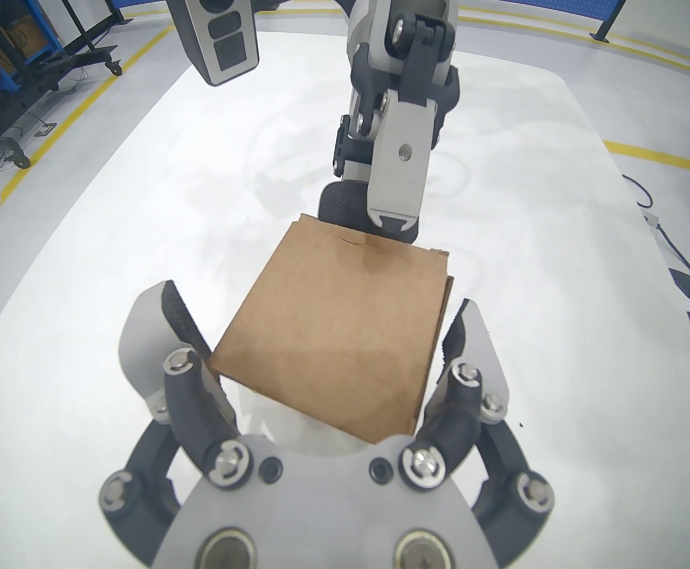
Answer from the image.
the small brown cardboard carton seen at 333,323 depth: 4.1 in
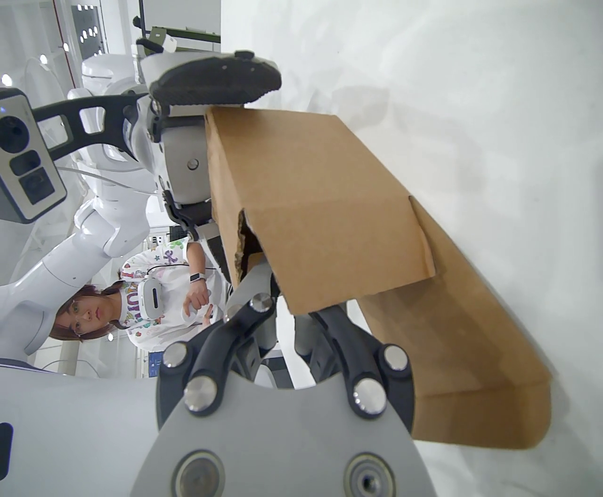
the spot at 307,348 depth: 3.4 in
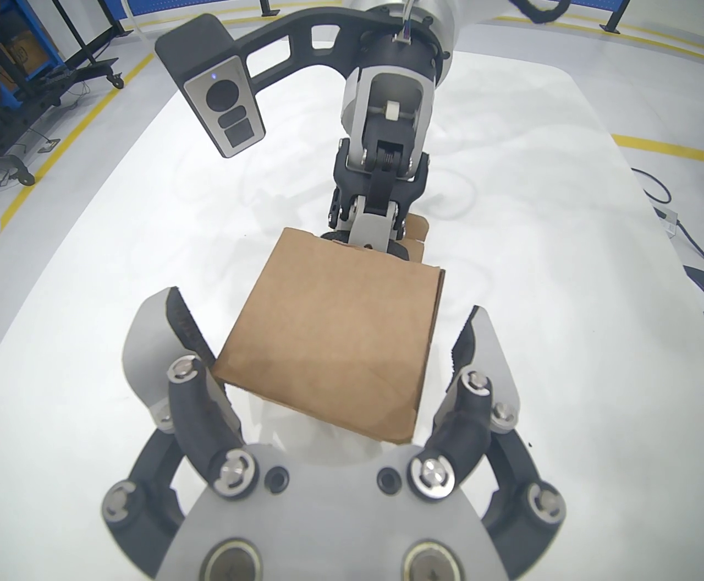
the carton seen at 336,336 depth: 4.2 in
